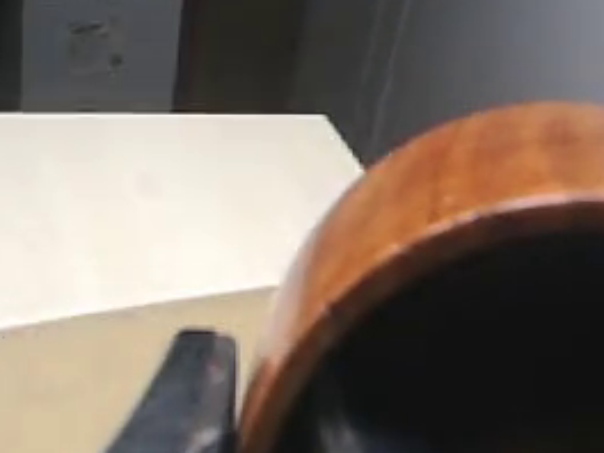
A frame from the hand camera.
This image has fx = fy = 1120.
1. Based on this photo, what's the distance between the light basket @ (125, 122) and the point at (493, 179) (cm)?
No light basket in view
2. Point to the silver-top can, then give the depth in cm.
Silver-top can not visible
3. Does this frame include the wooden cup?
Yes
